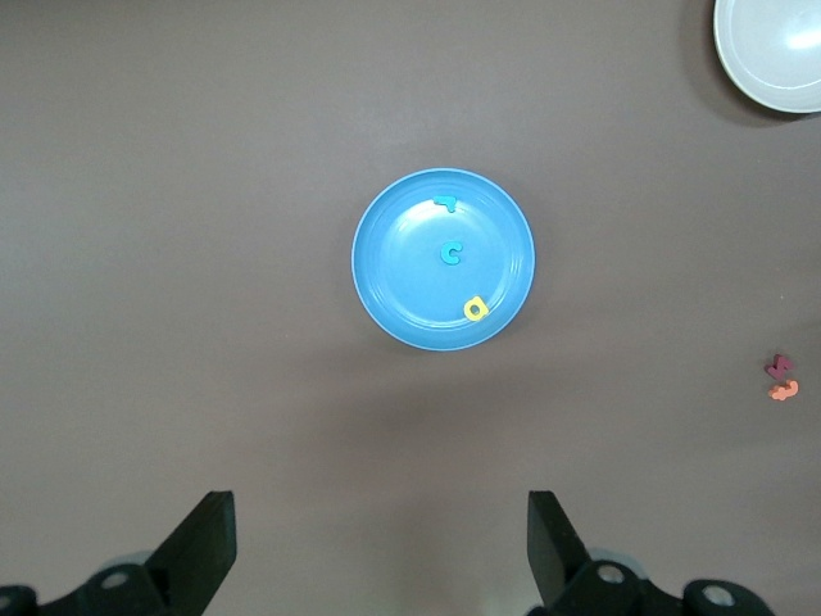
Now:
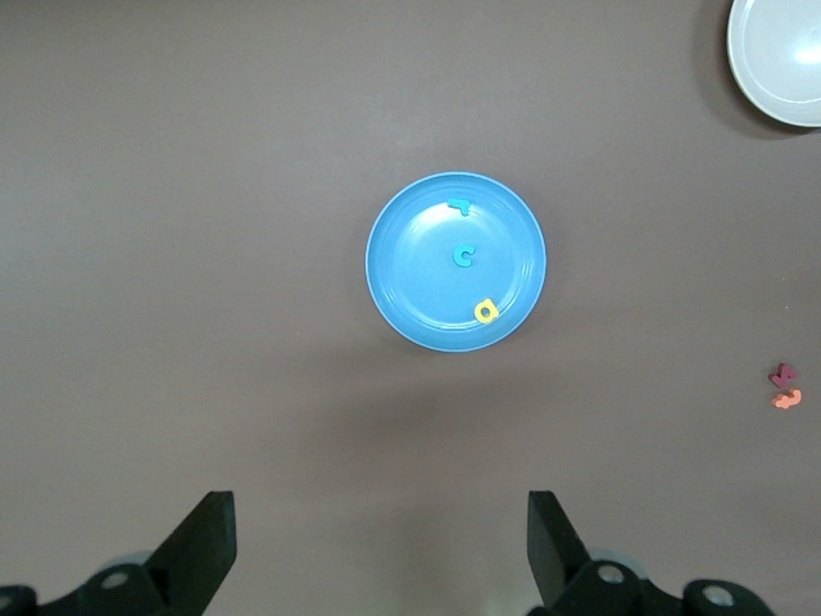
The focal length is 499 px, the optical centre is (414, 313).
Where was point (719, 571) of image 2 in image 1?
[718, 570]
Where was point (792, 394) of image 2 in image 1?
[788, 386]
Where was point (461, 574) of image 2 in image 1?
[457, 574]
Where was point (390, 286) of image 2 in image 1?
[377, 286]
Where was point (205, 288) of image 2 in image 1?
[191, 292]
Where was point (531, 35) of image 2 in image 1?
[514, 26]
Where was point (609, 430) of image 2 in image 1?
[604, 426]
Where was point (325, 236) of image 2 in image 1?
[310, 237]
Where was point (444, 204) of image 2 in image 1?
[430, 201]
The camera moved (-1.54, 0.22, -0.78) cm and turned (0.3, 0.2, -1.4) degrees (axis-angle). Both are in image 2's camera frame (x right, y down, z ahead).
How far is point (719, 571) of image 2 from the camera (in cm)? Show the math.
Match in image 1: (718, 570)
Lens distortion: small
Without the rotation = (718, 570) rotated by (-0.3, -0.2, 1.4) degrees = (710, 580)
Shift in x = 710 - 719 = -9 px, too small to triangulate
Estimated depth ≈ 62.9 cm
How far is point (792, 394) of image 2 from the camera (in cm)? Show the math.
Match in image 1: (788, 386)
Lens distortion: small
Without the rotation = (788, 386) rotated by (-0.3, -0.2, 1.4) degrees = (784, 398)
Shift in x = 784 - 792 = -8 px, too small to triangulate
Estimated depth ≈ 58.4 cm
